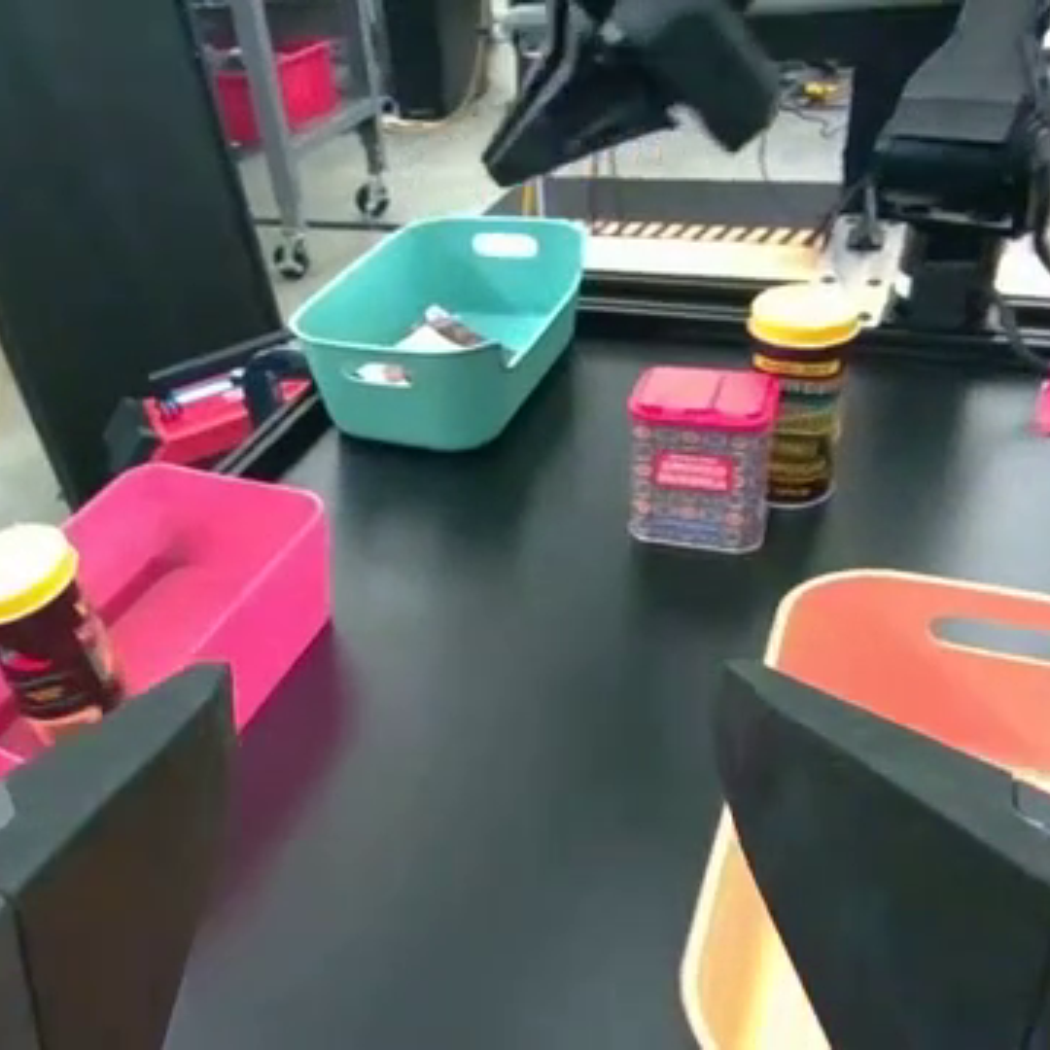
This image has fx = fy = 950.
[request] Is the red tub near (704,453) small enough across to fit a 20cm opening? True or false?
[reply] True.
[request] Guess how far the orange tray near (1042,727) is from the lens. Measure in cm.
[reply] 34.1cm.
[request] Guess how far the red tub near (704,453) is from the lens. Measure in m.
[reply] 0.457m.
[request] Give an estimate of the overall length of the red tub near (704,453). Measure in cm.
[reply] 9.2cm.
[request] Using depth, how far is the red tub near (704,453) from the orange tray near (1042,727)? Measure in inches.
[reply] 7.1in.
